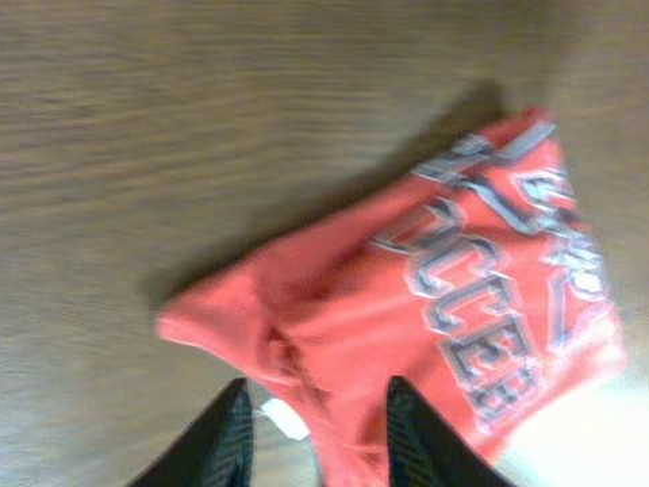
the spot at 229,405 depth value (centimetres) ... 7.9
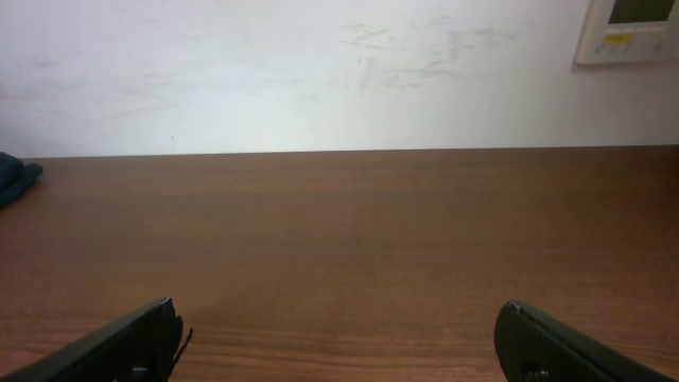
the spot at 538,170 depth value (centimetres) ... 52.3
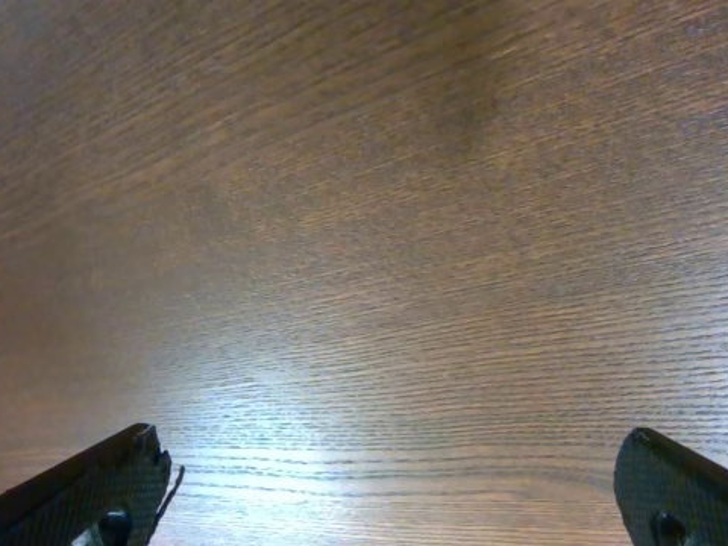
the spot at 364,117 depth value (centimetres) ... 17.5
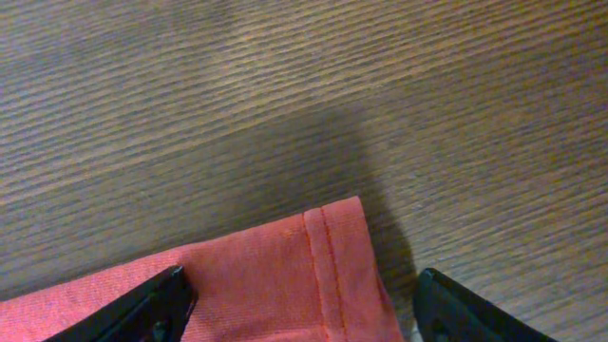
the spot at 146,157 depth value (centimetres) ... 10.6
